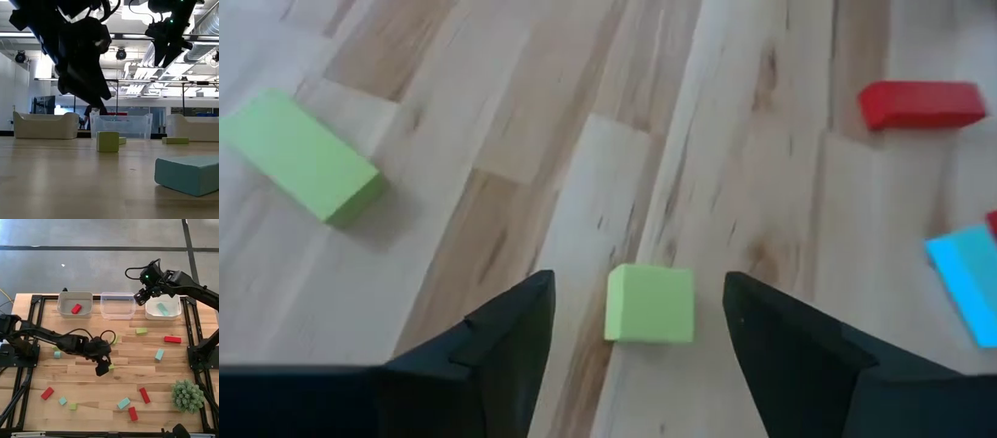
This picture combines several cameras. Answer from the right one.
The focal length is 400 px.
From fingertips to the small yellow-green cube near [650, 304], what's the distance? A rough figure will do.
Around 0.05m
